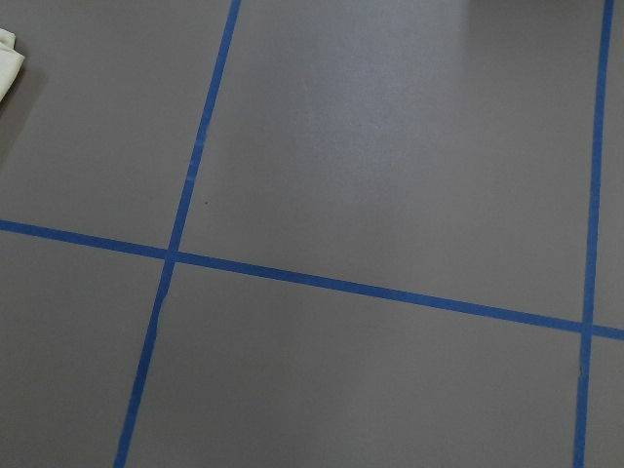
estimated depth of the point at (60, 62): 47.0 centimeters
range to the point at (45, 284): 42.4 centimeters
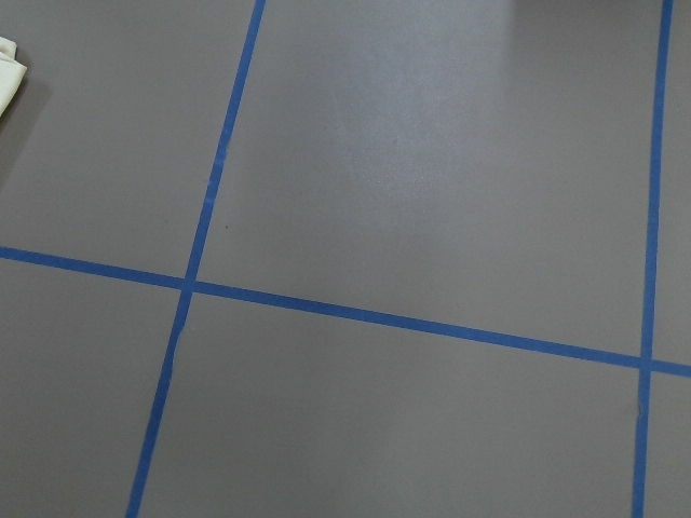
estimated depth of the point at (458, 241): 44.7 centimeters
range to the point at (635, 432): 41.6 centimeters
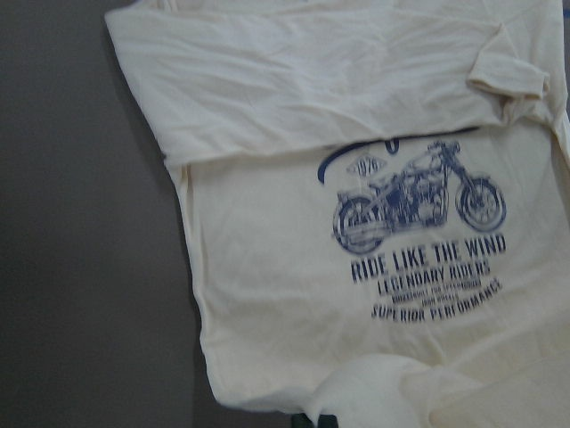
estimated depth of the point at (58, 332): 31.2 centimeters
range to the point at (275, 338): 33.9 centimeters
